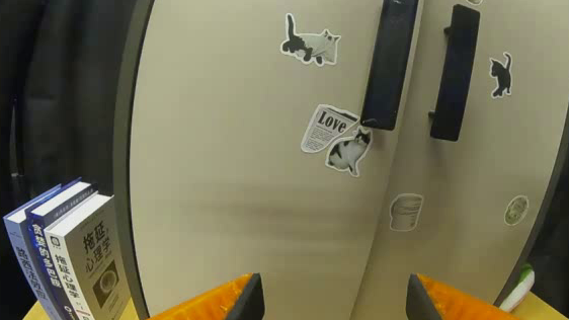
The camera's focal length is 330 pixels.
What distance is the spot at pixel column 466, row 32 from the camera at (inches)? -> 9.3 inches
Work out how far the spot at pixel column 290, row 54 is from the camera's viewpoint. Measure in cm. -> 25.7 centimeters
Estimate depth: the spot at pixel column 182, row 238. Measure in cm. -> 30.9 centimeters
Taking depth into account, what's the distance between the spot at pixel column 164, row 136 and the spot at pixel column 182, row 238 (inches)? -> 4.6 inches
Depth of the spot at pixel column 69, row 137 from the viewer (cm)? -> 61.1 centimeters
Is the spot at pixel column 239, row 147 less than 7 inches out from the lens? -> No
